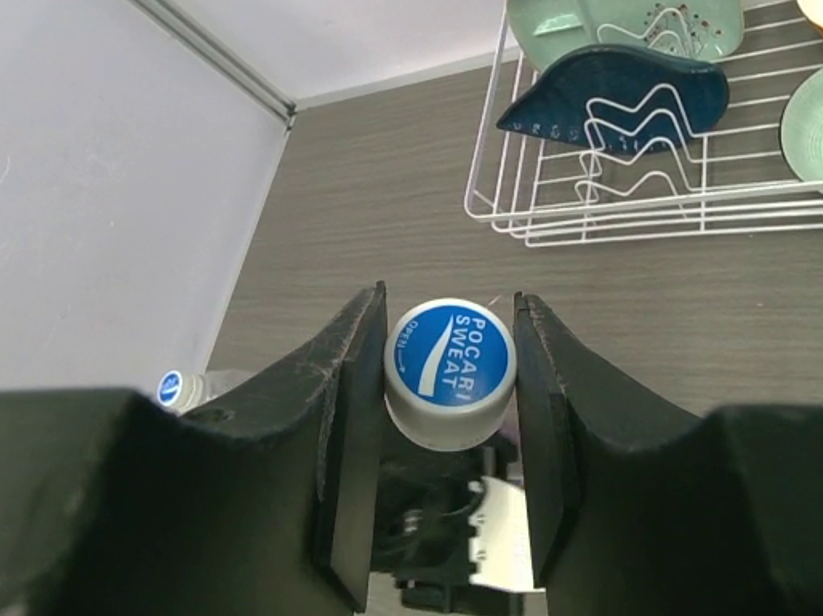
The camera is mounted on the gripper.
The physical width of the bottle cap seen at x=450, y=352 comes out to 1.0 inches.
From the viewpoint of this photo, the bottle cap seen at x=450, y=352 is 5.2 inches away.
